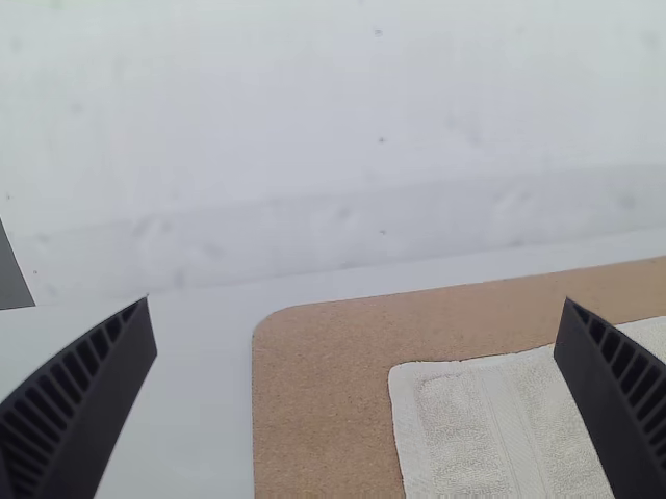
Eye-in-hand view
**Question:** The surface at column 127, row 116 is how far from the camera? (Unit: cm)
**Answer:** I'd estimate 67.3 cm.

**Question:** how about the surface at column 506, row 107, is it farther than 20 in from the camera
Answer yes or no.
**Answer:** yes

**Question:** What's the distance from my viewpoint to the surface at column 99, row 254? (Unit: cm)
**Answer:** Maybe 77.9 cm.

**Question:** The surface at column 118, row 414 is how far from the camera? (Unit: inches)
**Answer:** About 4.1 in from the camera.

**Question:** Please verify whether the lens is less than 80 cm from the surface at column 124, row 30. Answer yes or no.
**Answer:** yes

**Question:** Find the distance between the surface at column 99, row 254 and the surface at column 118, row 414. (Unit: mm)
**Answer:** 756 mm or so.

